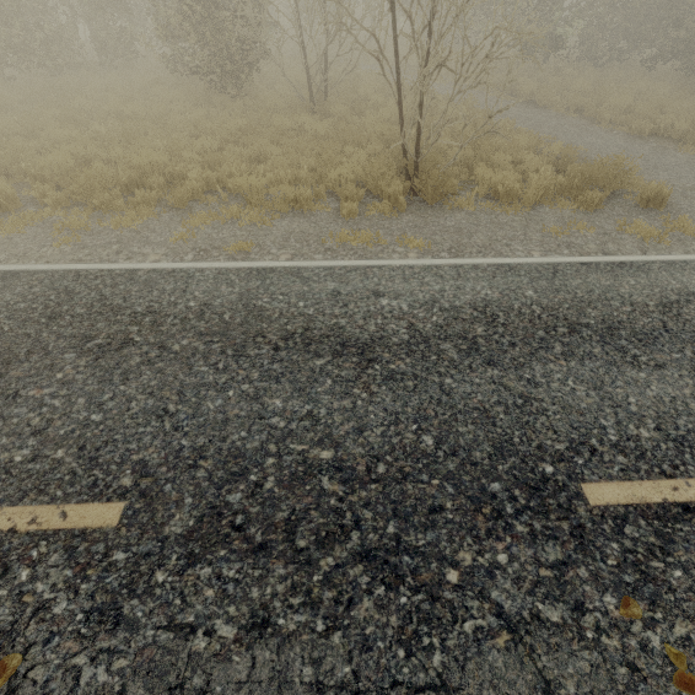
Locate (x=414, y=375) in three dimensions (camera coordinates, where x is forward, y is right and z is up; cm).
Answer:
(395, 68, -27)

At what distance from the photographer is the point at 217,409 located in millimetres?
3641

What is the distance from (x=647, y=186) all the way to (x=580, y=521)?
842 cm

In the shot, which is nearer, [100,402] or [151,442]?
[151,442]

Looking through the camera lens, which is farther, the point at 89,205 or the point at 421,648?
the point at 89,205

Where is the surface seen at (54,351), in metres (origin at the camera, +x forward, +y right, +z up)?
(4.21, -3.09, -0.04)

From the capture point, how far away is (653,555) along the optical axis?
273 centimetres

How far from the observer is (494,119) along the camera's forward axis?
13.0 m

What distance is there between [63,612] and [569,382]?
4.38 m

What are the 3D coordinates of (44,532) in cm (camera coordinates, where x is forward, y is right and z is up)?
(286, -213, -130)

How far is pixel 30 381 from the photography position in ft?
12.8

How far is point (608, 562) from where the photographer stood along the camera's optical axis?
8.86 ft

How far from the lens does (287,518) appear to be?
2.92 meters

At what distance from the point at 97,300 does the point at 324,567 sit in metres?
4.25

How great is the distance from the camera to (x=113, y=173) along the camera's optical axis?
8190 millimetres

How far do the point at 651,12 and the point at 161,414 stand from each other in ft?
85.0

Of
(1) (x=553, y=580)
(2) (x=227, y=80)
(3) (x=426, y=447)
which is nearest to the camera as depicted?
(1) (x=553, y=580)

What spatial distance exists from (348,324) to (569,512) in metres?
2.75

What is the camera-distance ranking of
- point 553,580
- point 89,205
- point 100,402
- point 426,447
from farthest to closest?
1. point 89,205
2. point 100,402
3. point 426,447
4. point 553,580

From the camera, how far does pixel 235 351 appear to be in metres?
4.21

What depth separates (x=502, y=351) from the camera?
4.21 meters

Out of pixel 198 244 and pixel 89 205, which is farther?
pixel 89 205

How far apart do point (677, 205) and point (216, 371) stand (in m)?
9.15
